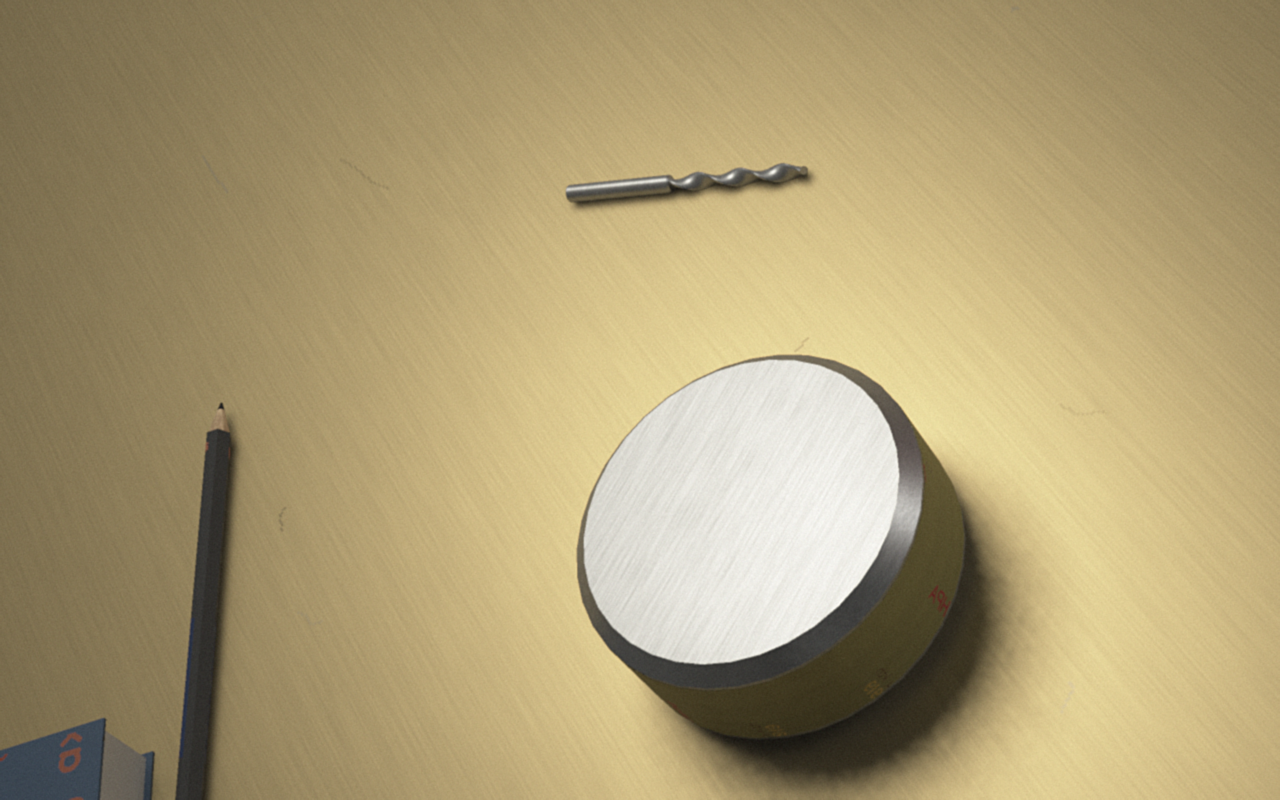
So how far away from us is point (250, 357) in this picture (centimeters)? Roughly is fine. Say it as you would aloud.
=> Seventy centimetres.
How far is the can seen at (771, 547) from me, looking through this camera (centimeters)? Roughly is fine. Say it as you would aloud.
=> Fifty-four centimetres.
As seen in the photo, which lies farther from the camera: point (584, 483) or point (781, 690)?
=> Point (584, 483).
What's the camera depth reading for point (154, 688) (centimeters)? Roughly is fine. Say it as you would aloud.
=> Sixty-five centimetres.
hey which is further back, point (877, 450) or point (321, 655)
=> Point (321, 655).
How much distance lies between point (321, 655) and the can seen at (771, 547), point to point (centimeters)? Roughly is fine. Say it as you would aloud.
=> Fifteen centimetres.
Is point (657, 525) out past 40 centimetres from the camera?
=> Yes.
